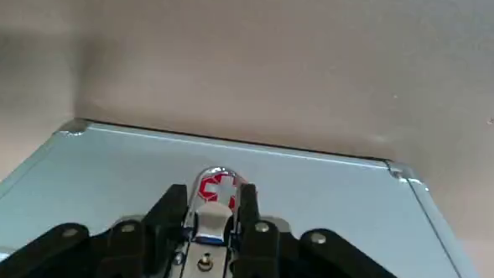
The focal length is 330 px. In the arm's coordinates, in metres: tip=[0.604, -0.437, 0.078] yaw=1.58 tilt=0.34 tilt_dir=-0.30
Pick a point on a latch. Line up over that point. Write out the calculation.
Latch: at (216, 192)
Where the gripper would land: (212, 200)
Gap right in the image: about 0.000 m
Gap up in the image: about -0.008 m (as if seen from straight overhead; perspective puts the point's pixel above the landing spot)
Image right, in the arm's axes = (cos(yaw), sin(yaw)) = (cos(1.58), sin(1.58)) = (-0.009, 1.000)
Image up, in the arm's axes = (-sin(yaw), cos(yaw)) = (-1.000, -0.009)
Move = gap right * image right + gap up * image up = 0.000 * (-0.009, 1.000) + (-0.008) * (-1.000, -0.009) = (0.008, 0.000) m
New position = tip + move = (0.604, -0.437) + (0.008, 0.000) = (0.612, -0.437) m
Distance to move = sqrt(0.008^2 + 0.000^2) = 0.008 m
Lined up before the move (within 0.02 m)? 0.008 < 0.02, so yes
